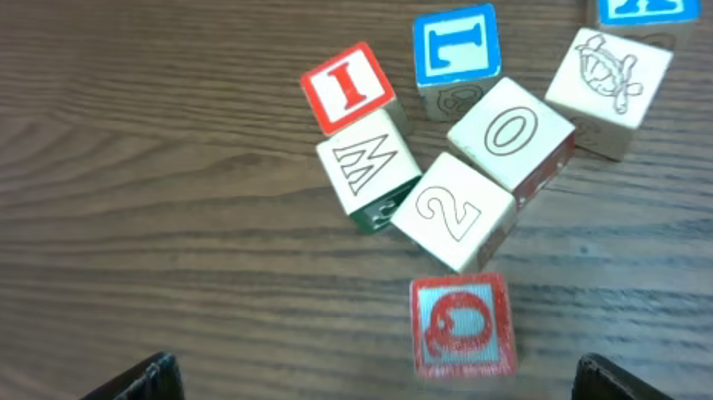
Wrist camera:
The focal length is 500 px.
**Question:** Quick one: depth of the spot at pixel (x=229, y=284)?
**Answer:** 211 mm

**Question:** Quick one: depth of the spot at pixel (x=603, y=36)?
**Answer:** 161 mm

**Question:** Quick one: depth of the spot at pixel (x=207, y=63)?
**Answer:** 254 mm

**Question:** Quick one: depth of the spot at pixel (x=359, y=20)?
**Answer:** 232 mm

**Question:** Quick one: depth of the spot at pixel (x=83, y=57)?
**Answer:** 284 mm

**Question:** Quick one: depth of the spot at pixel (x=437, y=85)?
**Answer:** 176 mm

